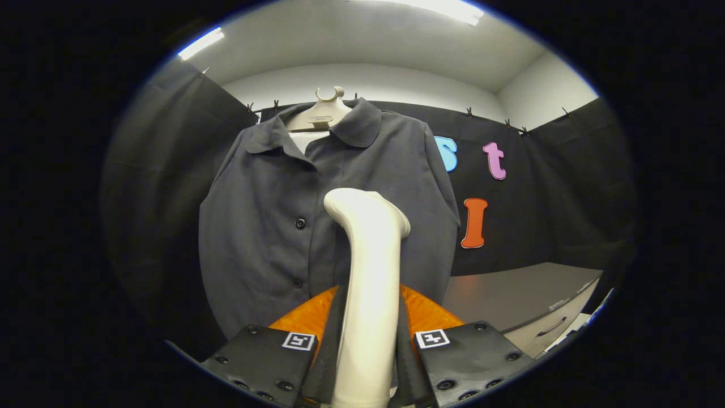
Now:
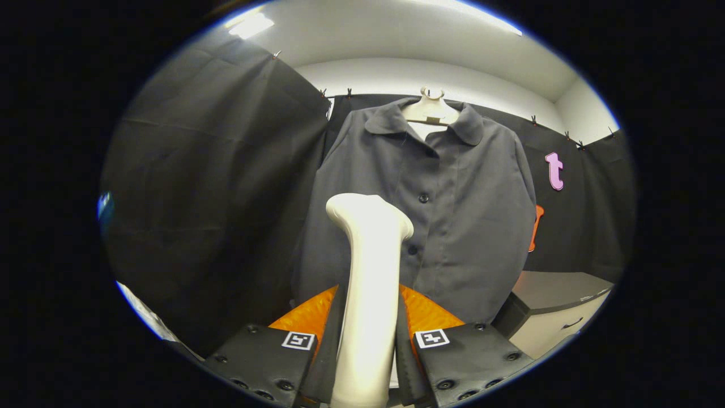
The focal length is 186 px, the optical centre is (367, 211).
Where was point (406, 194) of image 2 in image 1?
[282, 220]
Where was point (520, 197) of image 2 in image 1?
[431, 204]
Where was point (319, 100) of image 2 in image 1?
[245, 116]
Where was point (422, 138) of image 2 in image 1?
[301, 150]
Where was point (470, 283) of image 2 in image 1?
hidden
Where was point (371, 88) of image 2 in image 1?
[298, 97]
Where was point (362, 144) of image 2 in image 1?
[242, 167]
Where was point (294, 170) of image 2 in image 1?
hidden
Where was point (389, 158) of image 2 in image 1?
[265, 180]
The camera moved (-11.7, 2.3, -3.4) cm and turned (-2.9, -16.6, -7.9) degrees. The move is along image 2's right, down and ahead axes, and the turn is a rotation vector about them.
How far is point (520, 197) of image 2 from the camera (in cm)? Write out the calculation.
Same point in image 1: (431, 204)
Lens distortion: too large to triangulate
Estimated depth ≈ 26.2 cm
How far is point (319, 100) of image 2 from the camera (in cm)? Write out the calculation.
Same point in image 1: (245, 116)
Lens distortion: too large to triangulate
Estimated depth ≈ 114.9 cm
